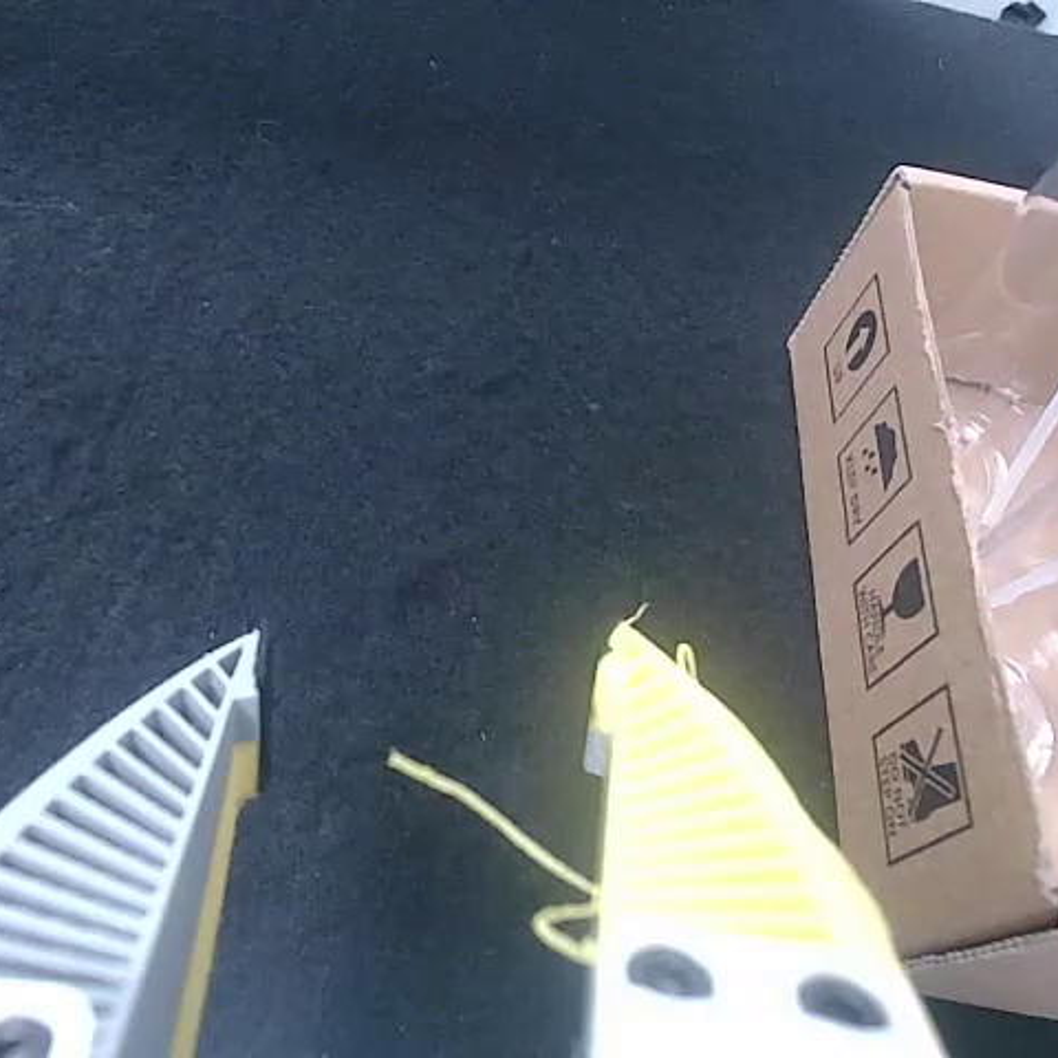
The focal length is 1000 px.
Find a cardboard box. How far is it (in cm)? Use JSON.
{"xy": [990, 876], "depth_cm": 13.5}
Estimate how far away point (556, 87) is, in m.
0.303
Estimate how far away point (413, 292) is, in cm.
24.5
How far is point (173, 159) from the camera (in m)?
0.264
